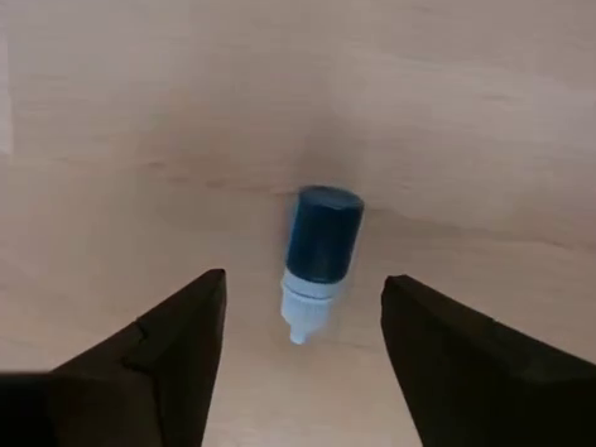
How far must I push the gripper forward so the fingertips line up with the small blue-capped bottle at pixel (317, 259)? about 12 millimeters
